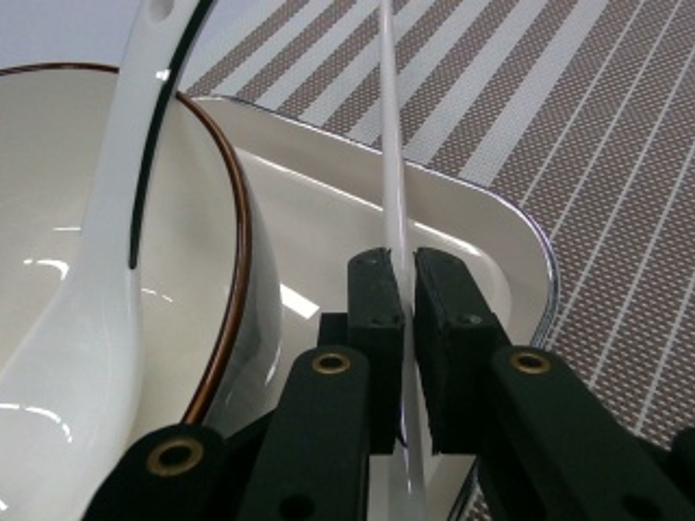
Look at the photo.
### Looking at this photo, what's the depth of the spot at column 261, row 257 (cm)? Digits only.
7.7

### Which has the lower depth value, the spot at column 72, row 391 or the spot at column 676, row 42?
spot at column 72, row 391

### The spot at column 474, row 378 or the spot at column 3, row 380, farther from camera?
spot at column 3, row 380

### Which is closer to where the photo was taken from, the spot at column 361, row 231 or the spot at column 29, row 163?
spot at column 29, row 163

